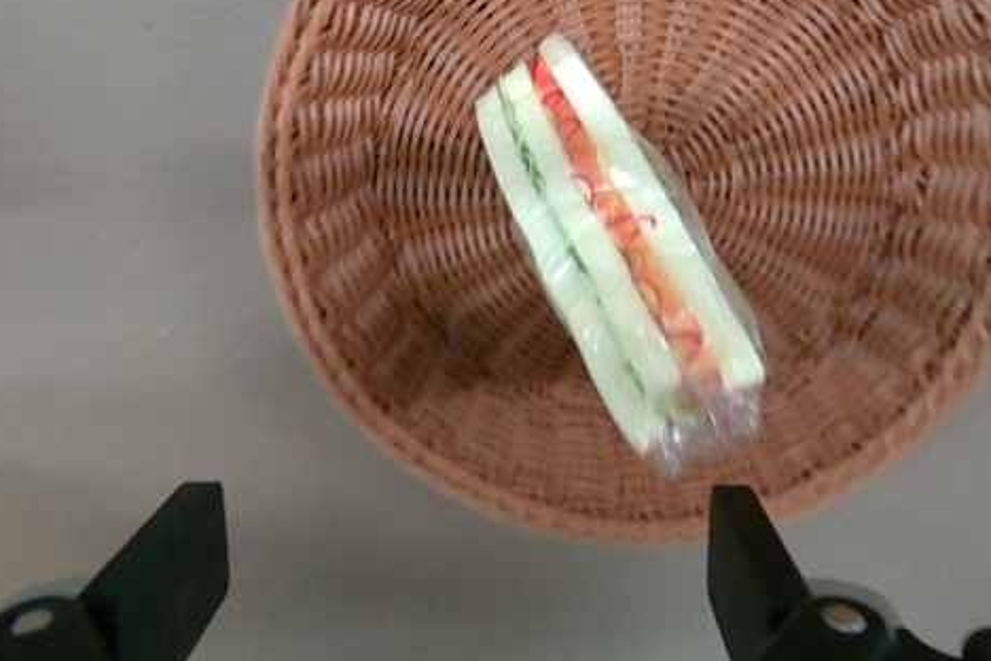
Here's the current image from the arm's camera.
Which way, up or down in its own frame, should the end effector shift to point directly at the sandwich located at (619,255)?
Up.
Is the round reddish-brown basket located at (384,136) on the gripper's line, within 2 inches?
No.
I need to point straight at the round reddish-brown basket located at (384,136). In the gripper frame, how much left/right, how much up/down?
Left 0.050 metres / up 0.062 metres.
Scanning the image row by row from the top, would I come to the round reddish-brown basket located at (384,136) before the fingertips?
Yes.
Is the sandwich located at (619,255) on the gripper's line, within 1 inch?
No.
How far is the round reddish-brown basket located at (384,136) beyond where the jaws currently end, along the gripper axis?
0.195 metres.
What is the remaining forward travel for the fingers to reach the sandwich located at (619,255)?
0.112 metres.
